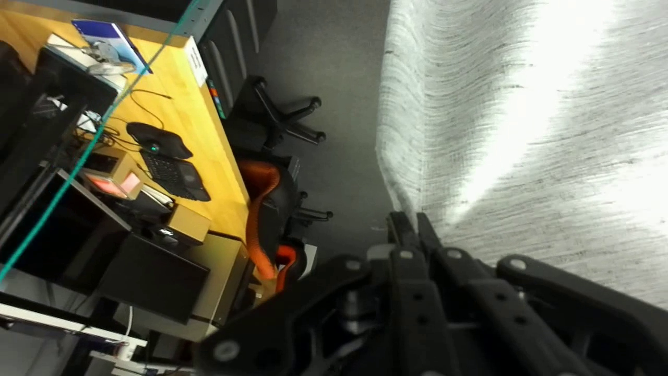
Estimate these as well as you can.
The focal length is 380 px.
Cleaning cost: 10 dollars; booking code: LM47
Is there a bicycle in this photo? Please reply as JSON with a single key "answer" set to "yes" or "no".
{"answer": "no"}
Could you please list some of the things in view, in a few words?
Desk, keyboard, mouse, monitors, chairs, pale fabric
At what distance from the camera does the wooden desk near x=219, y=151 appear? Give it in meters.
The depth is 1.49m.
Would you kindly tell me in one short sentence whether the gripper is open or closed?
The gripper appears to be closed.
In this picture, how far from the camera is the curtain near x=521, y=131? Give it in meters.
Estimated at 0.18m.
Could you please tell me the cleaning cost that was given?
10 dollars
